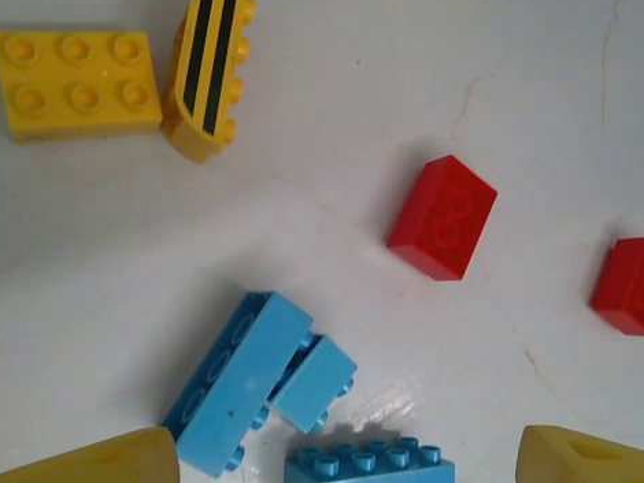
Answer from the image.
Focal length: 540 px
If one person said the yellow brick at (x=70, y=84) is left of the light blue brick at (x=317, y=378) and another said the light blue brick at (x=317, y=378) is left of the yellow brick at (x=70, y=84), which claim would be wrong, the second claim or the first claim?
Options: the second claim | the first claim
the second claim
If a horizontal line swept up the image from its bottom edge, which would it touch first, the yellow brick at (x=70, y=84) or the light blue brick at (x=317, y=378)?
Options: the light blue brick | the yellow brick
the light blue brick
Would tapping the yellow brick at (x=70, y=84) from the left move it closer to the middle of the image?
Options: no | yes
yes
